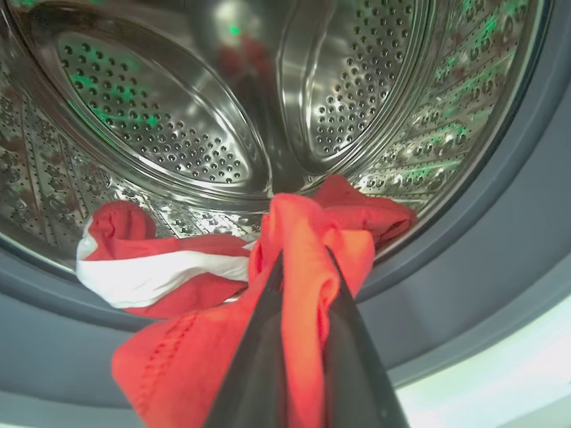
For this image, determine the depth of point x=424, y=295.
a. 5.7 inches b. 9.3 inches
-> a
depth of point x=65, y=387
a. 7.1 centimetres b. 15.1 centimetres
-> b
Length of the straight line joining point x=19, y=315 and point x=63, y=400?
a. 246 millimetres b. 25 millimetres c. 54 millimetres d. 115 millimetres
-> c
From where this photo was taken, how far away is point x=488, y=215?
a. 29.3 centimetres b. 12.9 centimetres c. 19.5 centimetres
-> b
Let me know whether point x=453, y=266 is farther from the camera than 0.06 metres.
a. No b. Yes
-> b
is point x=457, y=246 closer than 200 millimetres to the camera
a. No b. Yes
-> b
